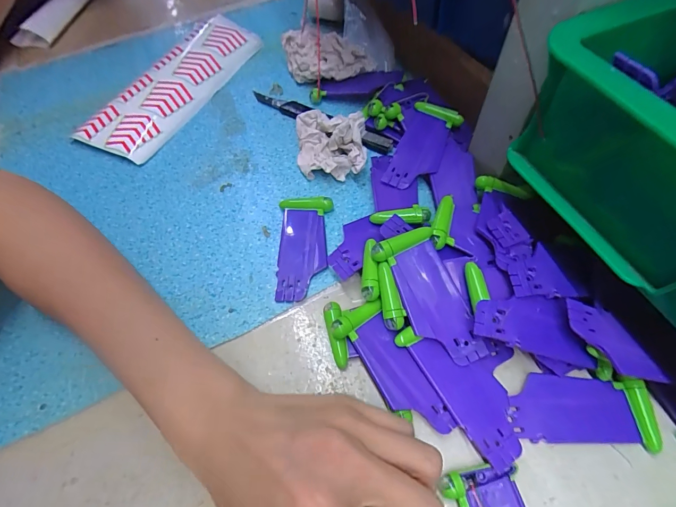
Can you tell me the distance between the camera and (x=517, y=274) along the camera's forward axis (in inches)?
9.00

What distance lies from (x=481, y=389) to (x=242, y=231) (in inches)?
8.27

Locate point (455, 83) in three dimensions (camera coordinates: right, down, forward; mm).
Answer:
(107, -155, 331)

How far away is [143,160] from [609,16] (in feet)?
1.180

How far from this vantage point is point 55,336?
256mm

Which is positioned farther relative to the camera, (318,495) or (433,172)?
(433,172)

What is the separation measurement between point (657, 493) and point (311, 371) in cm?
20.3

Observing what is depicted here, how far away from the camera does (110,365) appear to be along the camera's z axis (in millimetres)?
211

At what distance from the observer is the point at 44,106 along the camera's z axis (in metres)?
0.398

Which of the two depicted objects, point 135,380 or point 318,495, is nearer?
point 318,495

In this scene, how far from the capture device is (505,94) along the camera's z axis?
25.1 cm

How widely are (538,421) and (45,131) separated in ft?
1.632

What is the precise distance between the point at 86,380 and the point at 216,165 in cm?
20.1

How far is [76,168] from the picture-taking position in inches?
13.51

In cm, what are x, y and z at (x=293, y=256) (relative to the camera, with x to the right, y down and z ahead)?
(-3.5, 0.2, 28.2)

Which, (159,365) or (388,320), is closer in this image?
(159,365)

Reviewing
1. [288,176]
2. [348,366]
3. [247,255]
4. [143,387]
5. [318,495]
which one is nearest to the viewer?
[318,495]

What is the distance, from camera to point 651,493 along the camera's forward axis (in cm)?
19.8

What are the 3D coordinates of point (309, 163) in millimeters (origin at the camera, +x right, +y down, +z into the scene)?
(-25, -78, 315)

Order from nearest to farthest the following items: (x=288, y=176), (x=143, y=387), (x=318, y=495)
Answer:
(x=318, y=495) → (x=143, y=387) → (x=288, y=176)

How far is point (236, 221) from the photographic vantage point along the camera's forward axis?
30.5cm

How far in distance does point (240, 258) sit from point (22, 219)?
14.1 cm

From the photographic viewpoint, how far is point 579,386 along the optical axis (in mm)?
222
